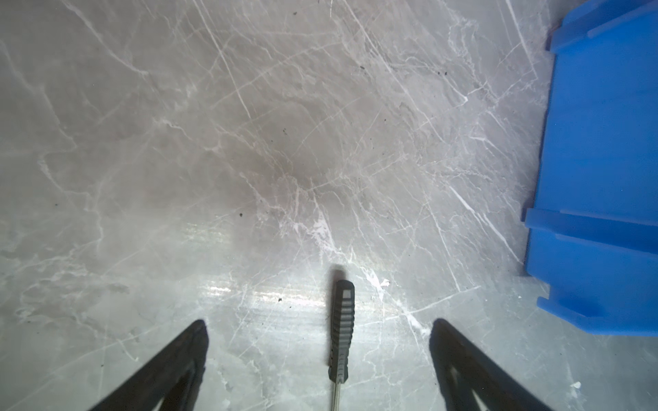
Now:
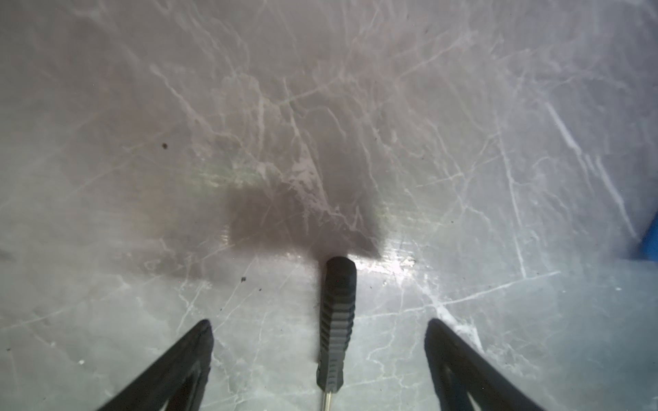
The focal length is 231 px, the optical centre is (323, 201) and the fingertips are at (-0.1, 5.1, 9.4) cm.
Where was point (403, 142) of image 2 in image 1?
[376, 209]
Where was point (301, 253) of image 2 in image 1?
[317, 279]
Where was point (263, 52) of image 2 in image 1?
[300, 165]
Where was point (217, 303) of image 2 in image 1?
[260, 319]
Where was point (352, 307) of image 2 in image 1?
[353, 312]
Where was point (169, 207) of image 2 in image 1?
[238, 251]
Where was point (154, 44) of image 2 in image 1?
[243, 162]
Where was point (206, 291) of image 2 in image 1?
[254, 310]
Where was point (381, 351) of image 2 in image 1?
[372, 353]
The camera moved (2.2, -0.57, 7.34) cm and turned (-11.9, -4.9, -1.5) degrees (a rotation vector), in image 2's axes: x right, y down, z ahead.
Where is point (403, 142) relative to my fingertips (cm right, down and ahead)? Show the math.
Match in image 1: (376, 209)
Lens distortion: small, but non-square pixels can throw off triangulation
Depth ~ 10.5 cm
Right of the camera ~ 3.6 cm
Down from the camera ~ -2.5 cm
Offset = (right, down, depth) - fingertips = (3.6, -2.5, 10.5) - (-0.1, 5.1, 9.4) = (3.7, -7.6, 1.1) cm
Is that point where the fingertips would close? no
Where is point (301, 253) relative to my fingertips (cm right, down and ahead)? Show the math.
Match in image 1: (317, 279)
Lens distortion: small
Corrected for the turn = (317, 279) rotated by (11.9, 4.9, 1.5) degrees = (335, 228)
Parallax in x = 335 - 301 = 34 px
Pixels from centre = 335 - 323 = 12 px
Depth = (focal length * move right - pixels from centre * move ahead) / parallax = (231 * 2.2 - 12 * 7.34) / 34 = (508.2 - 88.08) / 34 = 420.12 / 34 = 12.4 cm
Right of the camera ~ -1.2 cm
Down from the camera ~ 2.6 cm
Offset = (right, down, depth) - fingertips = (-1.2, 2.6, 12.4) - (-0.1, 5.1, 9.4) = (-1.1, -2.5, 3.0) cm
Is that point where the fingertips would close? no
